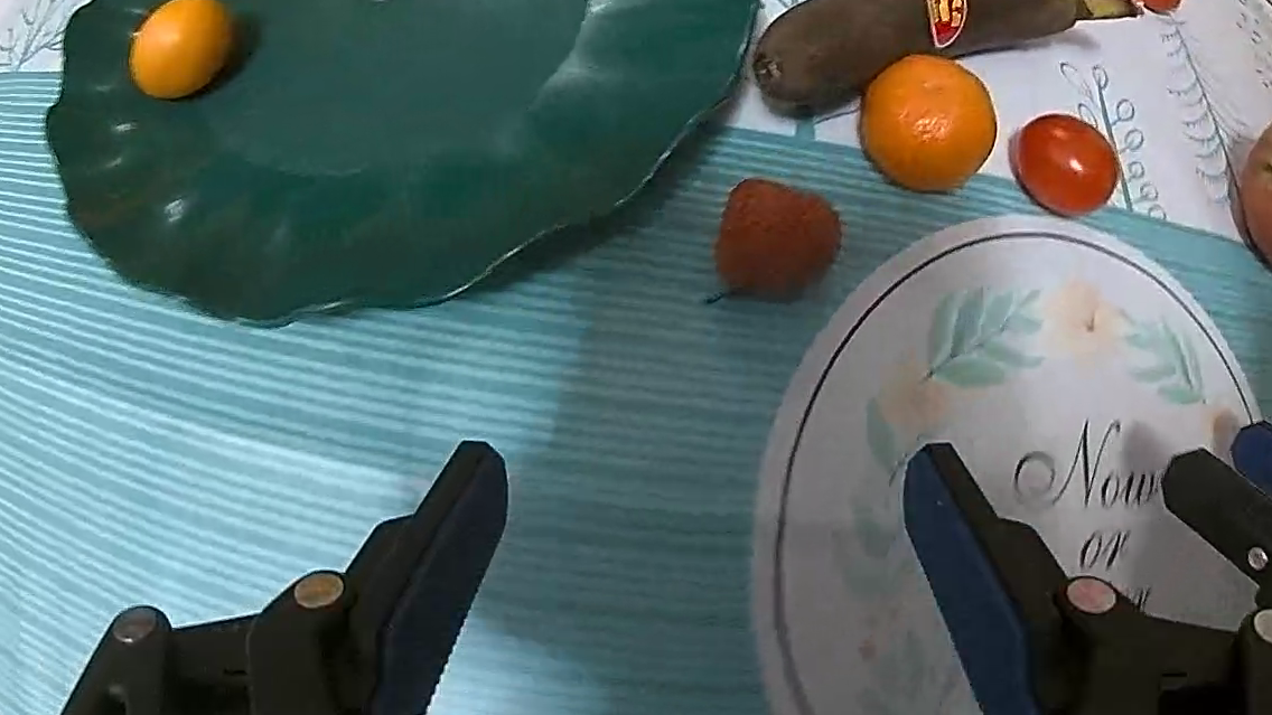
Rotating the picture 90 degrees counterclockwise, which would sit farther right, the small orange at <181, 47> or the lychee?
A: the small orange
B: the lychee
B: the lychee
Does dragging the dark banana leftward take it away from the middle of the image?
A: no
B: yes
A: no
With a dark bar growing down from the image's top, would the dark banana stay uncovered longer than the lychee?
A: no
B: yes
A: no
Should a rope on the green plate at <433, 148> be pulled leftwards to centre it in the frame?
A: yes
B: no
B: no
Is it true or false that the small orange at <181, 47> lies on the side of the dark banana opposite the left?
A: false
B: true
A: false
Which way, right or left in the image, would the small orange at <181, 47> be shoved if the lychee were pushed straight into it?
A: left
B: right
A: left
